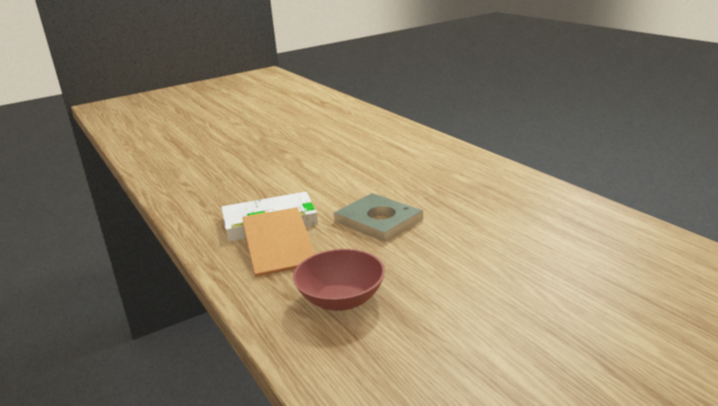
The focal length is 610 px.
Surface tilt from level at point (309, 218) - 89 deg
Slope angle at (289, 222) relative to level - 10 deg
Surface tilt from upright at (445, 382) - 90 deg
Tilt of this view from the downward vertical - 64 deg
